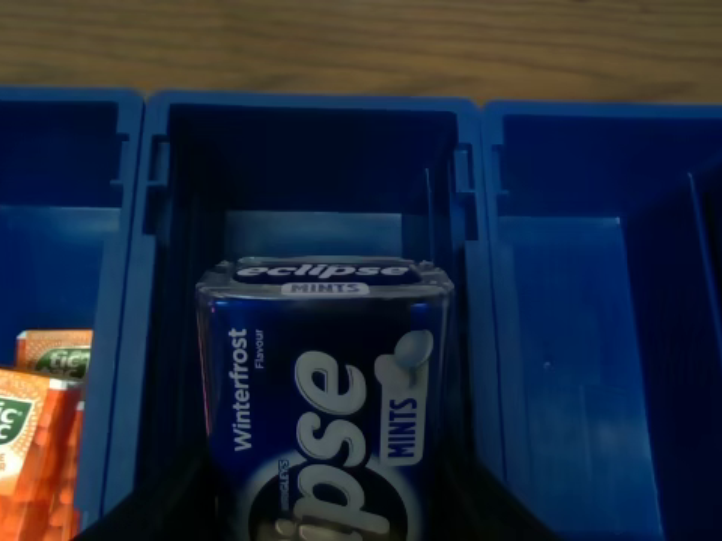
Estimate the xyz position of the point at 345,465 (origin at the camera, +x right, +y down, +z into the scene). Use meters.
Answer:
(-0.002, 0.029, 0.073)

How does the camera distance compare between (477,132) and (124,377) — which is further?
(477,132)

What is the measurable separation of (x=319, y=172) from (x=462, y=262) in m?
0.071

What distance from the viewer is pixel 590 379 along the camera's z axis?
8.44 inches

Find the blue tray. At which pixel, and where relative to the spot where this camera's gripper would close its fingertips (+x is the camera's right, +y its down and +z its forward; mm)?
[145, 226], offset (-55, -44, 35)

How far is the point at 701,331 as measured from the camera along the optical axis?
0.184 meters

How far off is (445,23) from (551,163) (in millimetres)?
124

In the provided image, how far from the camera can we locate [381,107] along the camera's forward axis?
5.95 inches

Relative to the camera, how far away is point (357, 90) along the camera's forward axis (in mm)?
245

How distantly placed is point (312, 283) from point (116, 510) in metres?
0.039

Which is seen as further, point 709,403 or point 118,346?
point 709,403

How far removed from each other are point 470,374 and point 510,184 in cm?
9.4

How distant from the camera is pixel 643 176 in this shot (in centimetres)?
19.1

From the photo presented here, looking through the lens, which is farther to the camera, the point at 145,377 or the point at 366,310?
the point at 145,377

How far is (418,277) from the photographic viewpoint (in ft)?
0.256

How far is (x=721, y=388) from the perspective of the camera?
174mm

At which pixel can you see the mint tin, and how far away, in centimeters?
[327,392], 7.1 centimeters

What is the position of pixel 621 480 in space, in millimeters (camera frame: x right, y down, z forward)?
(106, 86, 205)

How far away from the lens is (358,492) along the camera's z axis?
73 millimetres
